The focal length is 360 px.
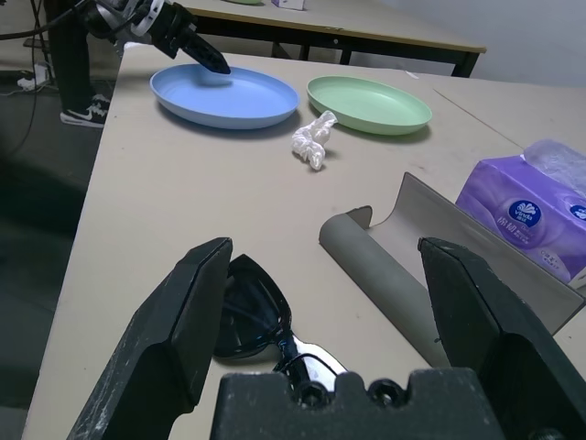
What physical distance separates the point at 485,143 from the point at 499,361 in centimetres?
55.1

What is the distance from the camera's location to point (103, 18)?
437 mm

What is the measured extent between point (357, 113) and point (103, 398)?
1.719 feet

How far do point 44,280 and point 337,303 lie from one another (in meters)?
1.097

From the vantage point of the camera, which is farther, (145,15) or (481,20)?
(481,20)

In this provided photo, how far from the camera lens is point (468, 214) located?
268mm

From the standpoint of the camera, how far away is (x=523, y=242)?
11.97 inches

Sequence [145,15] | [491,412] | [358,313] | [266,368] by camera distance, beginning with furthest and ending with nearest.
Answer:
[145,15], [358,313], [266,368], [491,412]

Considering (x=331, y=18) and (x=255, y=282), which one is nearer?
(x=255, y=282)

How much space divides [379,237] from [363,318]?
0.092 metres

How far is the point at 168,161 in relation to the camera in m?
0.348

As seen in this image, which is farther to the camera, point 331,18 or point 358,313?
point 331,18

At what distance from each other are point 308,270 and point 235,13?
40.36 inches

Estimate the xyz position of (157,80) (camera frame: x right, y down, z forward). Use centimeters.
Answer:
(-16.8, -17.6, 45.4)

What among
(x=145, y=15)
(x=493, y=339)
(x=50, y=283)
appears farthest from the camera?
(x=50, y=283)

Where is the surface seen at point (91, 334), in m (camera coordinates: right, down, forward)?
(-0.109, 0.063, 0.196)

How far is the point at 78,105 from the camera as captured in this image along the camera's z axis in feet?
5.841

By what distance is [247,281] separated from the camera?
0.728 ft

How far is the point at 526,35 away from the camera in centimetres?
142.8

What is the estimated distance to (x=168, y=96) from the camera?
0.457 m

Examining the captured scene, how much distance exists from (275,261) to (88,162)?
163.5 cm

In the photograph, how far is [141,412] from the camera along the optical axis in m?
0.072

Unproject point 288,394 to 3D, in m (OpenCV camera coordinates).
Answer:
(0.000, 0.030, 0.060)
